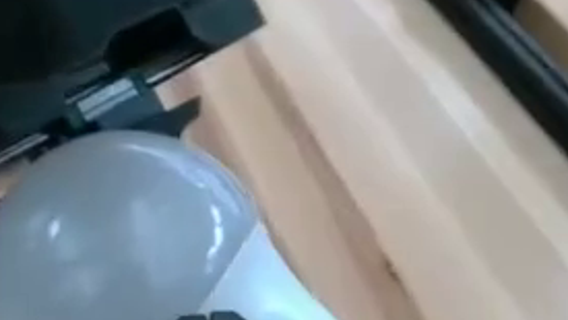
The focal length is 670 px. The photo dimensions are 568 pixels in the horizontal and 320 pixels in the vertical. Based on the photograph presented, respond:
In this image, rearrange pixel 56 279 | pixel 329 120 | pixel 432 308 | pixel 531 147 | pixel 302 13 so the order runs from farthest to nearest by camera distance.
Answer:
pixel 302 13, pixel 531 147, pixel 329 120, pixel 432 308, pixel 56 279

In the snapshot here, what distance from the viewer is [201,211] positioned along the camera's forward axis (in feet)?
0.42

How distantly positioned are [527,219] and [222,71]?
16.6 cm

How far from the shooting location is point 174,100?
333 millimetres

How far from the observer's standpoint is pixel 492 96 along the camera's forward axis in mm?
421

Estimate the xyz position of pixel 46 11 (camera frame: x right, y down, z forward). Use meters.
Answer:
(-0.032, -0.020, 0.088)

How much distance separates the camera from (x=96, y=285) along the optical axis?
117 millimetres

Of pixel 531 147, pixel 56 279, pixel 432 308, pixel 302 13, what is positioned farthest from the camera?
pixel 302 13

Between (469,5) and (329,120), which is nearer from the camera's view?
(329,120)

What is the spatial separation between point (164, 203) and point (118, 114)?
0.05 m

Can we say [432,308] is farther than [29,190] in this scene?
Yes

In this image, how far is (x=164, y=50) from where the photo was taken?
0.18 metres

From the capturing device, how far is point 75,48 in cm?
9.1

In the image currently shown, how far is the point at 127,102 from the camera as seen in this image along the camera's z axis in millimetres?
167

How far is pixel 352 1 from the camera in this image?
1.497ft

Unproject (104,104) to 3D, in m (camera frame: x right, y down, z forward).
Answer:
(-0.044, -0.014, 0.163)

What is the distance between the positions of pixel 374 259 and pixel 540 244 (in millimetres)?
88

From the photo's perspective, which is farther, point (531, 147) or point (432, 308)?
point (531, 147)

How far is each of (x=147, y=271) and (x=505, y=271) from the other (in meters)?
0.23

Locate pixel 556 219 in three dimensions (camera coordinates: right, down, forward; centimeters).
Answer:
(12.8, 3.0, 35.5)

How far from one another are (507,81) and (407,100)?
0.241 feet

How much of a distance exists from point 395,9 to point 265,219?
0.22 m

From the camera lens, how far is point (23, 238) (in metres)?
0.12
